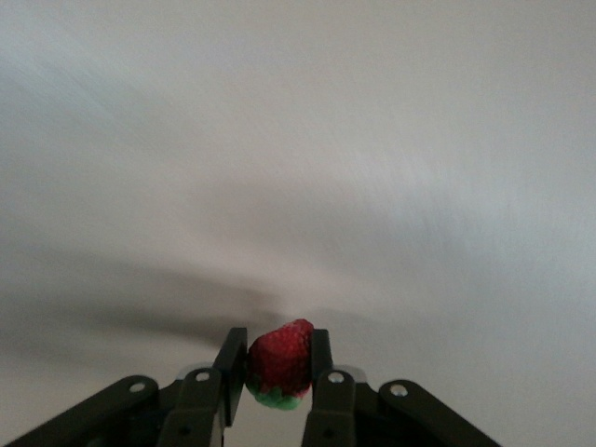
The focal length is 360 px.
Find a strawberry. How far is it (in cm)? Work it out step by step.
Location: (277, 360)
Edges: (277, 407), (281, 328)
Apparent span = sqrt((281 - 277)**2 + (407 - 328)**2) = 79 px
True span ~ 3.0 cm
Depth = focal length * true span / apparent span = 360 * 3.0 / 79 = 13.7 cm
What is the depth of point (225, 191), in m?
0.17
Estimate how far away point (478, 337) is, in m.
0.21
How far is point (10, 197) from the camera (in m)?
0.15
